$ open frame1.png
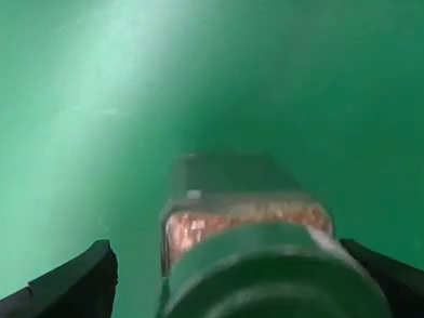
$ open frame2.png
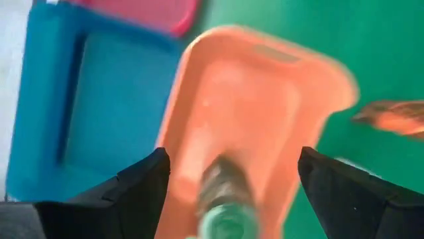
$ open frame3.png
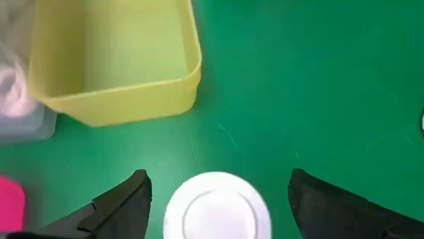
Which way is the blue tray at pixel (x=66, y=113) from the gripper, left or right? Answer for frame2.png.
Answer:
Left.
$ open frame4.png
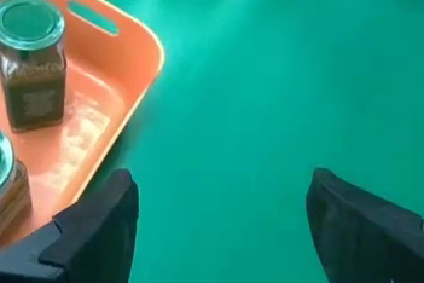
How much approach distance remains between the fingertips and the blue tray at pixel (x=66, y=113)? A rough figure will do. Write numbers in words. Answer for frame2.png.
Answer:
One hundred forty-four millimetres.
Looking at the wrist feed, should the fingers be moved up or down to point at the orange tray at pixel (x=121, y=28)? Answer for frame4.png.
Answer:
Up.
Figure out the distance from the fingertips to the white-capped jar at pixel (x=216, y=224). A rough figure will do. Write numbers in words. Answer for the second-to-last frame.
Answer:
Twenty-one millimetres.
